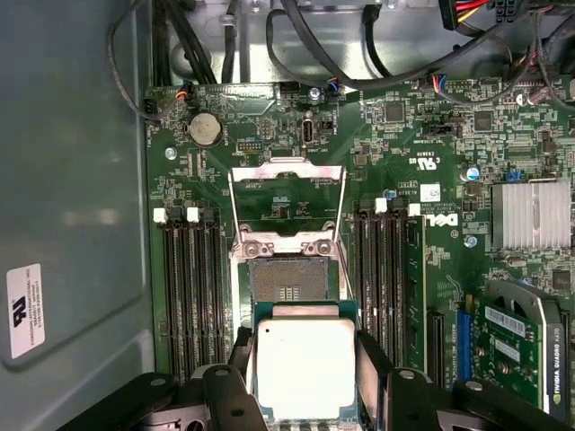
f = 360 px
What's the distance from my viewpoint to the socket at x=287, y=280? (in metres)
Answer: 0.233 metres
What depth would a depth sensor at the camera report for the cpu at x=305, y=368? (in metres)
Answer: 0.148 metres
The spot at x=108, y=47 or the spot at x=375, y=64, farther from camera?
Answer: The spot at x=375, y=64
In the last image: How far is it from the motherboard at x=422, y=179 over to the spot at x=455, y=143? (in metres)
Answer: 0.032 metres
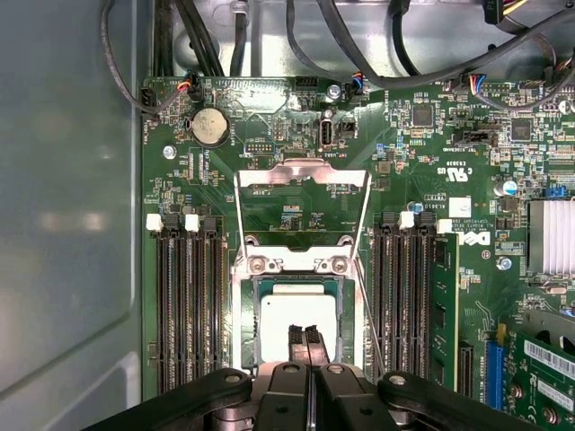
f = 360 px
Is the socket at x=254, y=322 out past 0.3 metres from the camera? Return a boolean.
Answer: False
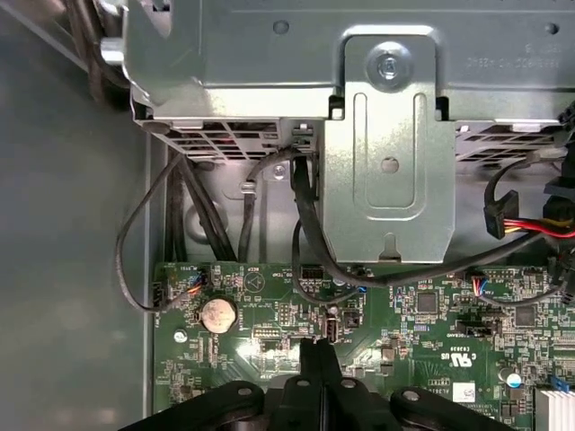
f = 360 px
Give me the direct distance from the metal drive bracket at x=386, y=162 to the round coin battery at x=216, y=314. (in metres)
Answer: 0.133 metres
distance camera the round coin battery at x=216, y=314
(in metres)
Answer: 0.208 metres
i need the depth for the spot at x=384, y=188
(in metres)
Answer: 0.131 metres
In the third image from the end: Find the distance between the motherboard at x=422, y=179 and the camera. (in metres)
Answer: 0.234 metres
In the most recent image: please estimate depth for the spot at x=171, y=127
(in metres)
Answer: 0.148 metres
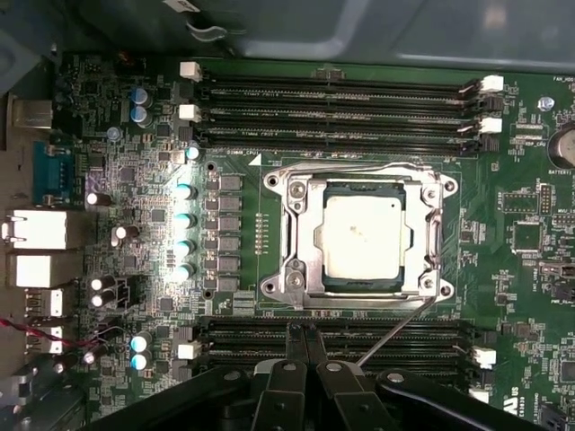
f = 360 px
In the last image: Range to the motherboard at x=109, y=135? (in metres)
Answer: 0.183 metres
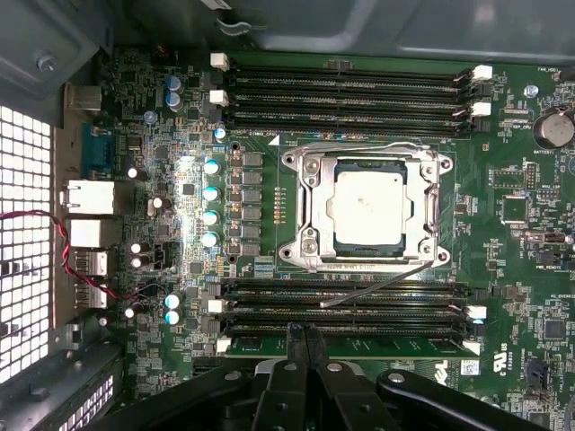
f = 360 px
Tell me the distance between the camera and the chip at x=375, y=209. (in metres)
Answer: 0.209 metres
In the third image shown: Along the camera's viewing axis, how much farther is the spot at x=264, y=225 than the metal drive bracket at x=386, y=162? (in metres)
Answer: 0.097 metres
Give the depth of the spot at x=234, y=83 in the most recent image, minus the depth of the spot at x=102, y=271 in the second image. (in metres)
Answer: 0.031 metres
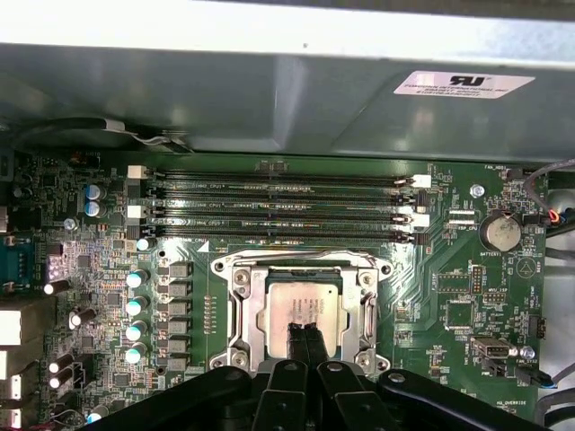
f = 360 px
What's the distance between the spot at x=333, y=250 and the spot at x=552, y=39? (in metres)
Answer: 0.142 metres
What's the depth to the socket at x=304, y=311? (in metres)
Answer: 0.198 metres
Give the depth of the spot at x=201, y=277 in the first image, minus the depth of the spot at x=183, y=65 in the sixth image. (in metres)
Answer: 0.138 metres
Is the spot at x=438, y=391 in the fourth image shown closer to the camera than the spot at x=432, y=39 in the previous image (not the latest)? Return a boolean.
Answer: True
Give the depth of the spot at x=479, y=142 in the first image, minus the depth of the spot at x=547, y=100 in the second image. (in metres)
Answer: 0.035 metres
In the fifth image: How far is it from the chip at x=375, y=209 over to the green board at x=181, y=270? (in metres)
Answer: 0.121 metres
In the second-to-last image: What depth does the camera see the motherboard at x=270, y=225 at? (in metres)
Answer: 0.215 metres
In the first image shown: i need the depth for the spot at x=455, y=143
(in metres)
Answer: 0.233 metres
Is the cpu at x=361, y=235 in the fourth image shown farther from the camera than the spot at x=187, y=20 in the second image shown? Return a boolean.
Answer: False
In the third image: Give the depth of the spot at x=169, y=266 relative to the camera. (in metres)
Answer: 0.215 metres
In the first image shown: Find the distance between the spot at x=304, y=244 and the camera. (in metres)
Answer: 0.228 metres
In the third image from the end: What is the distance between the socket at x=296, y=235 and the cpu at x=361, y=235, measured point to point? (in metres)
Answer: 0.033 metres
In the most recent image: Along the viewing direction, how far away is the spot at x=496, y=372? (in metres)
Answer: 0.202 metres
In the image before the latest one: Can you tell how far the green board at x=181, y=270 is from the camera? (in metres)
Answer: 0.213 metres
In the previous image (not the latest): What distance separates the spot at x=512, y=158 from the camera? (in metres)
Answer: 0.219 metres
